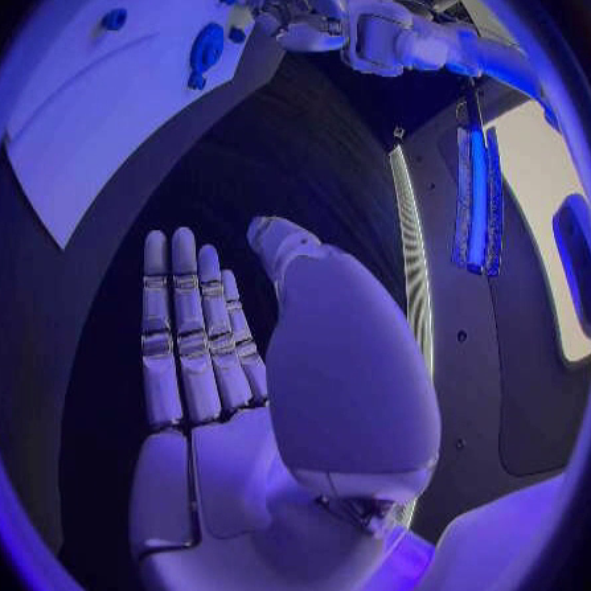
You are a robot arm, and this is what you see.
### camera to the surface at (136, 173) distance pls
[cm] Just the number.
16.6

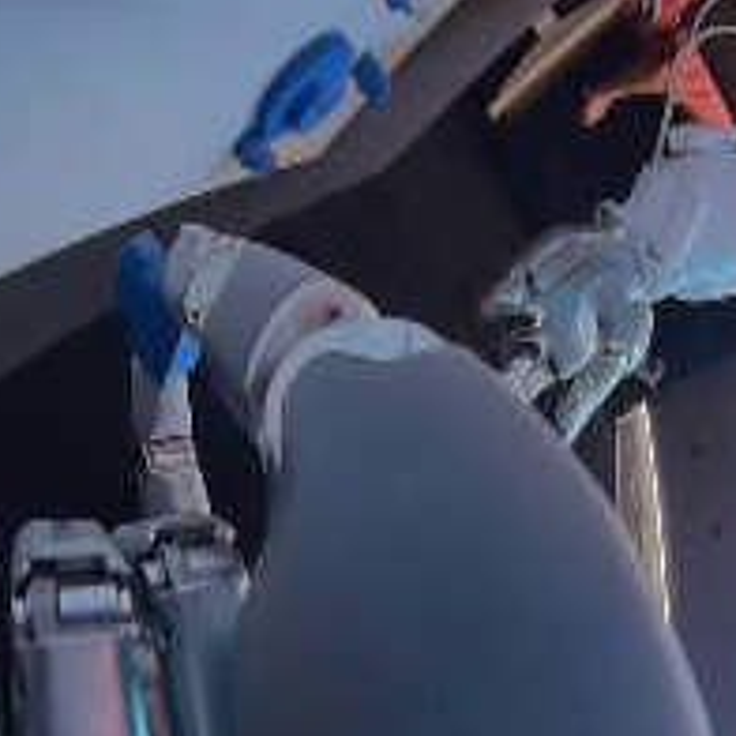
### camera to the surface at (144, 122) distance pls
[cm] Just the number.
18.2

